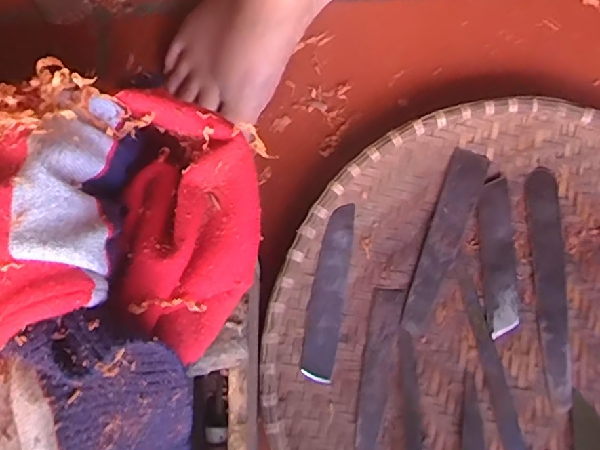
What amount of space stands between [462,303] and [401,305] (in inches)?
1.58

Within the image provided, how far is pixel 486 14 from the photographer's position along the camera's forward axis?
393mm

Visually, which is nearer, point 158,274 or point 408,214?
point 158,274

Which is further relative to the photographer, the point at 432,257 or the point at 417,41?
the point at 417,41

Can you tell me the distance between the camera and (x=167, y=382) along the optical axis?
0.187 m

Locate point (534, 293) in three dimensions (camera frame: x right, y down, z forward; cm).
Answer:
(15.7, 4.6, 34.7)

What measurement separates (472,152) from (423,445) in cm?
19.6

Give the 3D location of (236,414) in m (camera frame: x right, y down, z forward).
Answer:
(-0.027, 0.079, 0.217)

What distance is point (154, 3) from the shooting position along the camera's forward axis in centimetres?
38.9

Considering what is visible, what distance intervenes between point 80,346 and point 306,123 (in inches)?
9.66

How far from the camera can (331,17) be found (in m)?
0.389

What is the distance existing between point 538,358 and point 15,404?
0.299 m

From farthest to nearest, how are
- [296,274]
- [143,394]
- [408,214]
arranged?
[408,214], [296,274], [143,394]

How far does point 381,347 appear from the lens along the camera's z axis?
1.095ft

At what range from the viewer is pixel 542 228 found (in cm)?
35.4

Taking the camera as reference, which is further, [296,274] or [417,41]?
[417,41]

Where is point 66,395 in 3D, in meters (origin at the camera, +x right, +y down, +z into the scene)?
(-0.080, 0.058, 0.177)

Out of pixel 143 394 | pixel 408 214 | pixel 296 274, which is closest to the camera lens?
pixel 143 394

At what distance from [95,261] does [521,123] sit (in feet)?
0.994

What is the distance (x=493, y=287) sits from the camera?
0.346m

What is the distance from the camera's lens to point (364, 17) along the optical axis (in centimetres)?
39.0

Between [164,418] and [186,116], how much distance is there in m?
0.119

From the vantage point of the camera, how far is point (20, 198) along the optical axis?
6.63 inches
